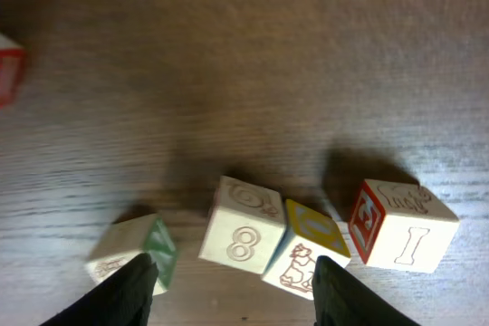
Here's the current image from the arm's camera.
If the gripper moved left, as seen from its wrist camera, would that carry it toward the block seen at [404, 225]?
No

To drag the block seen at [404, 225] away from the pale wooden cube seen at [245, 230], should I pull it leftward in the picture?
No

